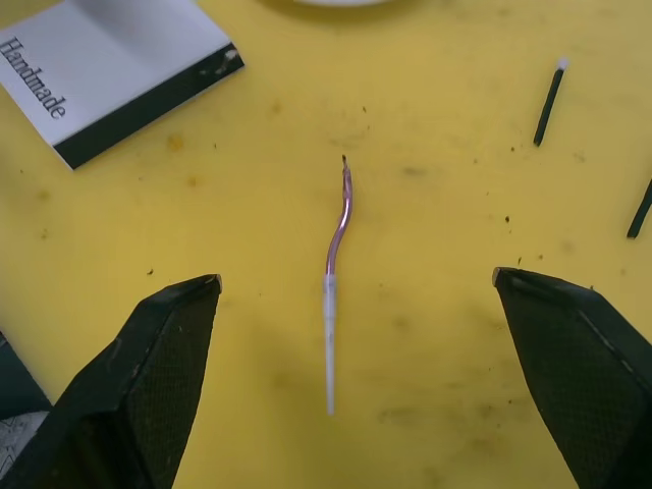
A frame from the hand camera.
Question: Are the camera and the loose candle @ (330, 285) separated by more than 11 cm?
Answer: yes

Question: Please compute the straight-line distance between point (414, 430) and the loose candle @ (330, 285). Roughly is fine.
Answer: approximately 5 cm

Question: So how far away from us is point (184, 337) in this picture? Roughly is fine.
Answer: approximately 8 cm

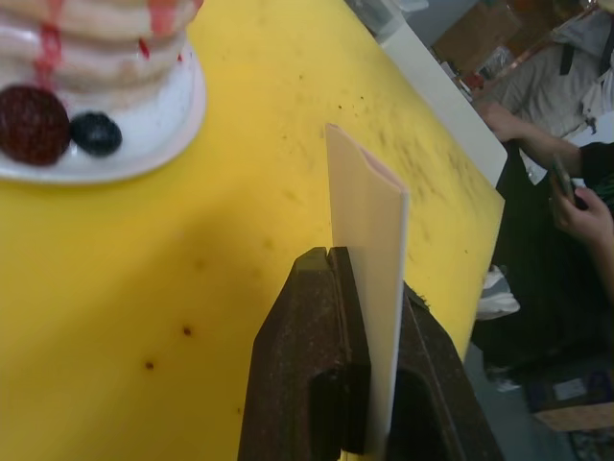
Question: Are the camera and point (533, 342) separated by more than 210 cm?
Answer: no

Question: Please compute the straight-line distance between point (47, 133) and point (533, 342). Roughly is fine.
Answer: approximately 103 cm

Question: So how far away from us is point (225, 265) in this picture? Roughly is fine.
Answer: approximately 13 cm

